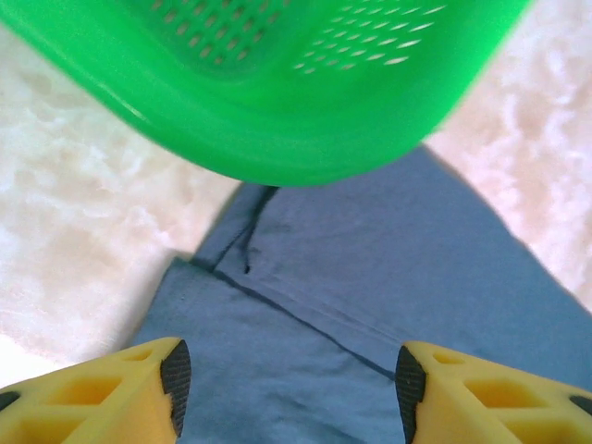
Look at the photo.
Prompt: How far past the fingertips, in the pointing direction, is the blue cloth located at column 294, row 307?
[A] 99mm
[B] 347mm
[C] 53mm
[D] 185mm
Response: [A] 99mm

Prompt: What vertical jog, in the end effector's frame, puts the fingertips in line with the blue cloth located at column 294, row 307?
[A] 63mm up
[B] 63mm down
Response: [B] 63mm down

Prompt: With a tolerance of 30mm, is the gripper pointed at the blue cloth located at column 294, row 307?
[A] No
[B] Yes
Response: [A] No

